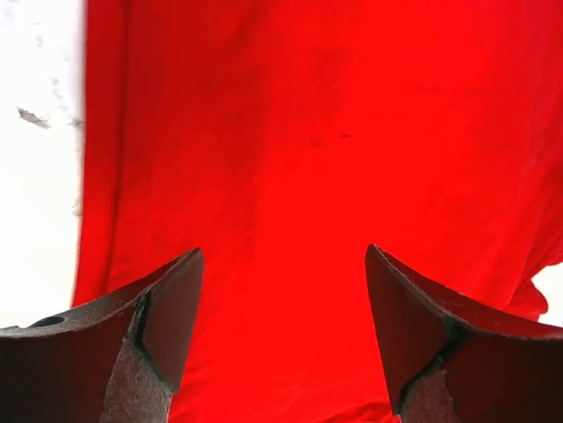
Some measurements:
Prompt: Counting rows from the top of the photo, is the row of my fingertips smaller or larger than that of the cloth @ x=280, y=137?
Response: larger

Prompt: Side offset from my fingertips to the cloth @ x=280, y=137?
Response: left 0.2 cm

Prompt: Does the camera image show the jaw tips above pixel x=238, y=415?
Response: yes

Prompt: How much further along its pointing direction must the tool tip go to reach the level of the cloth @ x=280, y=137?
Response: around 8.3 cm

